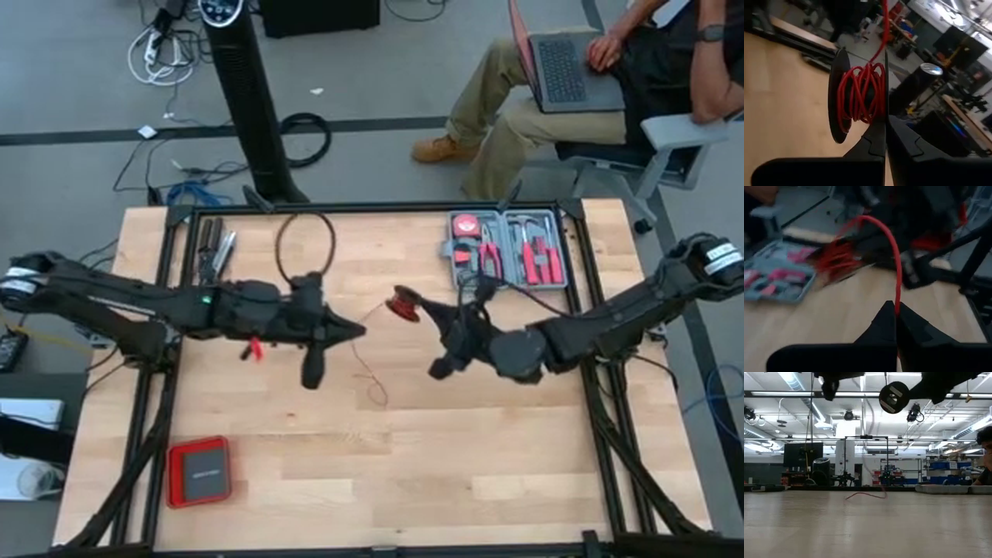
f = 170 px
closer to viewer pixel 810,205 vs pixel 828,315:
pixel 828,315
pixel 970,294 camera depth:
22.8 inches
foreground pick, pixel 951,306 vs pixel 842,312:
pixel 842,312
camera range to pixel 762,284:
18.0 inches
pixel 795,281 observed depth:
18.9 inches
